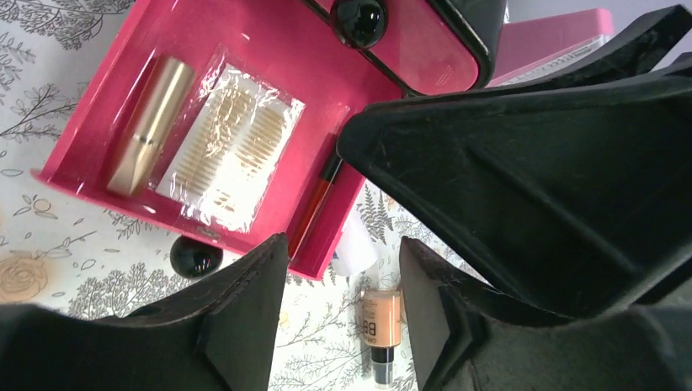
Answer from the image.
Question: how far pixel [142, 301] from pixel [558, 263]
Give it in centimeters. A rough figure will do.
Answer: 26 centimeters

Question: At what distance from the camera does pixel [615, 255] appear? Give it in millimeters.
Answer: 87 millimeters

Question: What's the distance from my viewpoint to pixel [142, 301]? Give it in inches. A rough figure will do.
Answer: 10 inches

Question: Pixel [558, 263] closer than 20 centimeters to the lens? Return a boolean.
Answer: true

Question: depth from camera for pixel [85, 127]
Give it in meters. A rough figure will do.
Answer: 0.17 meters

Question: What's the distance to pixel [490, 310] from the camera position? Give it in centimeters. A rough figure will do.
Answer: 7 centimeters

